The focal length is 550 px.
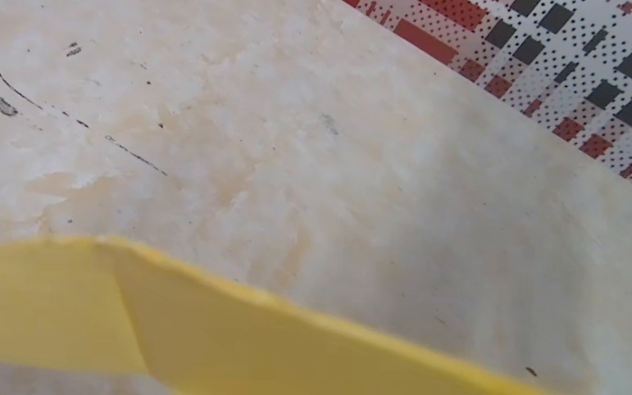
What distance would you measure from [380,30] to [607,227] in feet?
0.805

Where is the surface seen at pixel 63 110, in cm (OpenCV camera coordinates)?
(-14.8, -4.9, 30.5)

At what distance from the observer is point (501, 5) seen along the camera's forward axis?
0.629m

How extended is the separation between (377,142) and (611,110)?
1.016 feet

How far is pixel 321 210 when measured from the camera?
36.2cm

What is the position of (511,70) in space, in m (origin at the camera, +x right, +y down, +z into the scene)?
(0.185, -0.118, 0.656)

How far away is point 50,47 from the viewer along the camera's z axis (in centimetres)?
33.5

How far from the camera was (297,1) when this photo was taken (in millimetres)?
546

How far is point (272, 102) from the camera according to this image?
16.41 inches

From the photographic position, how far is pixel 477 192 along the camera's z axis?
1.529 ft

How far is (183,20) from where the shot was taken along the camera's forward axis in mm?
432

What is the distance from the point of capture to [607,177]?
0.587 m

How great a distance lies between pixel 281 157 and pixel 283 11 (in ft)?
0.623

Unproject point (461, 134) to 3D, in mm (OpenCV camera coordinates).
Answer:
(110, -46, 516)

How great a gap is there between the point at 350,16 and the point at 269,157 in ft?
0.809

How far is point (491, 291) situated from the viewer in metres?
0.392
